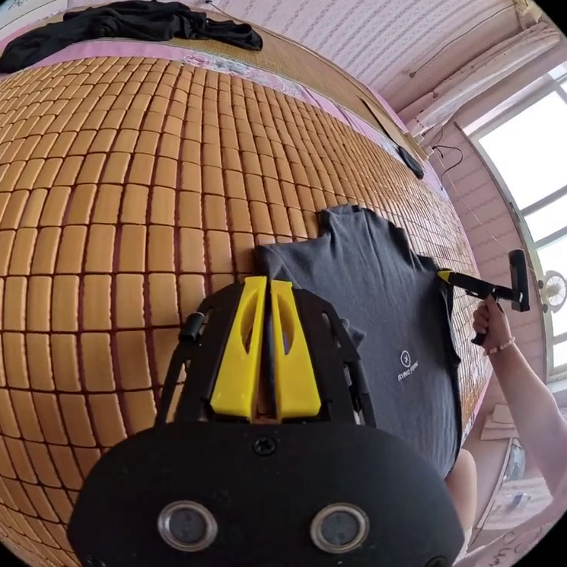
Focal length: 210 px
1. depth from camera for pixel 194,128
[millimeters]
About 225 mm.
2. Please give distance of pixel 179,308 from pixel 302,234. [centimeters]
About 17 cm.
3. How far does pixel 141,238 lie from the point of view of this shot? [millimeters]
About 157 mm.
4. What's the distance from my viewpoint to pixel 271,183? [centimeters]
About 26 cm.
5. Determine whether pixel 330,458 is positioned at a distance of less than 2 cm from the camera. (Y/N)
N.
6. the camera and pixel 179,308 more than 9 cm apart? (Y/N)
Y.
